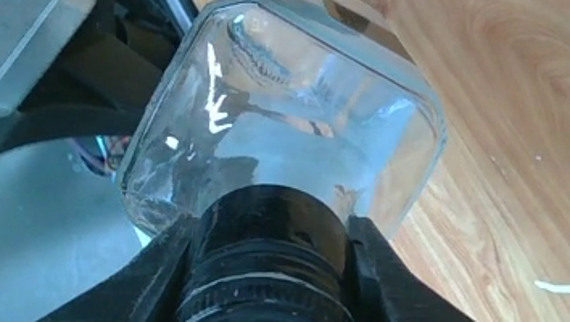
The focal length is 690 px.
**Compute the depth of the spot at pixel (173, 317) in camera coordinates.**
around 10.9 cm

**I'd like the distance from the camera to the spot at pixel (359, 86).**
around 16.6 cm

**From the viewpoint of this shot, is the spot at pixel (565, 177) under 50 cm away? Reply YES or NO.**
YES

